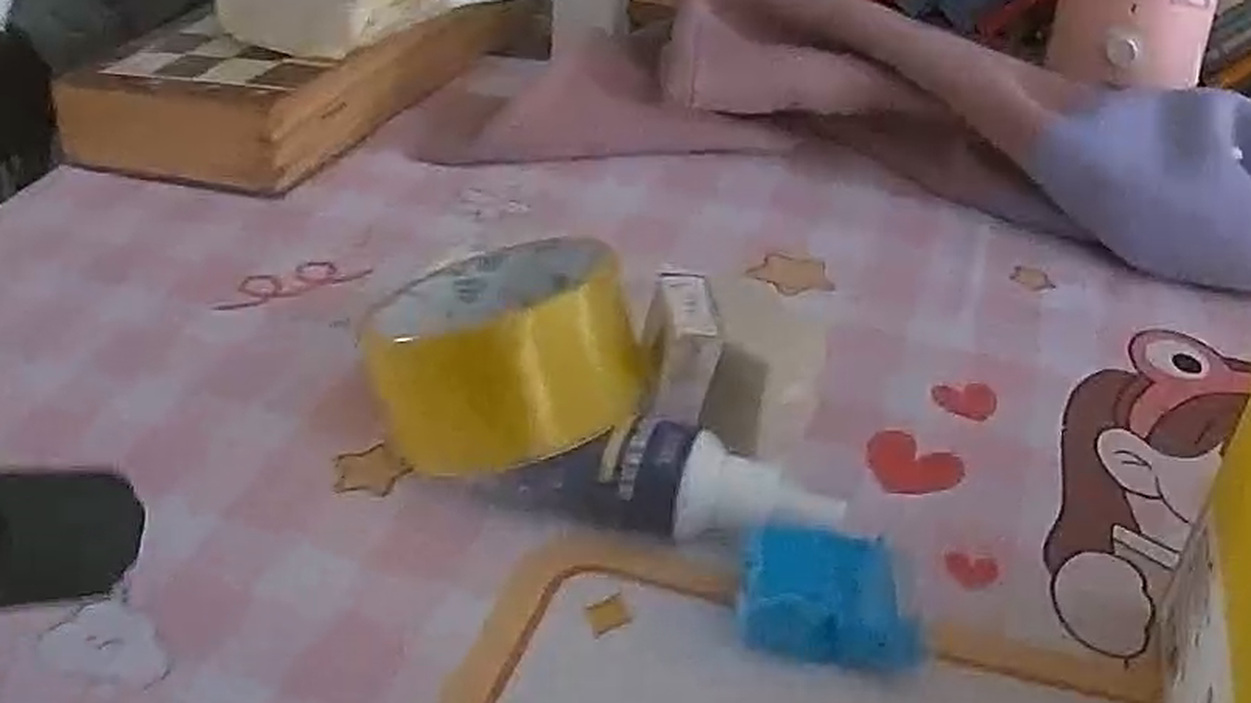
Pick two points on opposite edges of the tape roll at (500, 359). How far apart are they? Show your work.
Actual size ≈ 7.8 cm
Edges: (378, 395), (630, 322)
Size in the image = √((630 - 378)² + (395 - 322)²) = 262 px
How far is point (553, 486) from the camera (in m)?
0.340
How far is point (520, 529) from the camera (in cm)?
34.9
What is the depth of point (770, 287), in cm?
46.8
